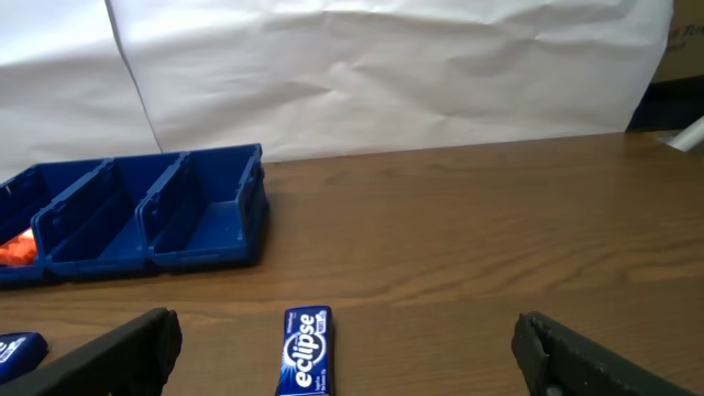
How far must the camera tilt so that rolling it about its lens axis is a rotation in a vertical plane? Approx. 30 degrees.
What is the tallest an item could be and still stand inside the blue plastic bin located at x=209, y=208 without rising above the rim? Approx. 78 mm.
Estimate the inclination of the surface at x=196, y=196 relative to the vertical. Approx. 1 degree.
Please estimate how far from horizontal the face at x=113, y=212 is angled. Approx. 88 degrees.
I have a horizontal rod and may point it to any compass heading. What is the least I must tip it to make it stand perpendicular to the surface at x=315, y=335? Approx. 86 degrees.
